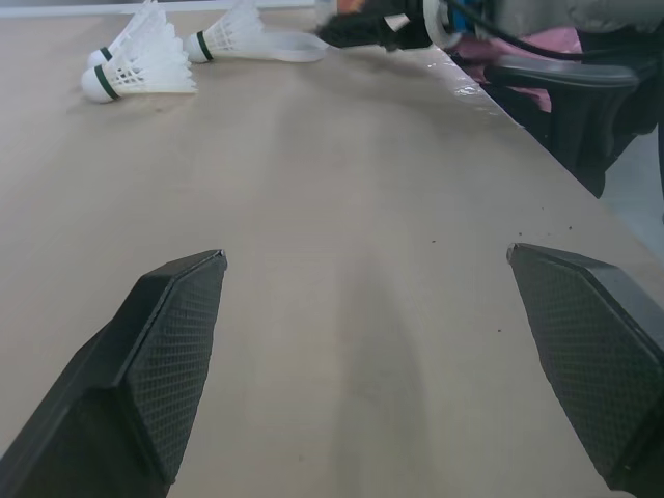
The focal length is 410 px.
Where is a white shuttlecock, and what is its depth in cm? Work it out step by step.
Pixel: (150, 64)
Endpoints: (82, 88), (186, 53)
Apparent size = √((186 − 82)² + (88 − 53)²) = 110 px
Real size ≈ 8.2 cm
Distance from the camera = focal length × real size ÷ apparent size = 410 × 8.2 ÷ 110 = 30.6 cm
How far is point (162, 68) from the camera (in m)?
0.31
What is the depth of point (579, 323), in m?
0.07
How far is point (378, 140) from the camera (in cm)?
28.1
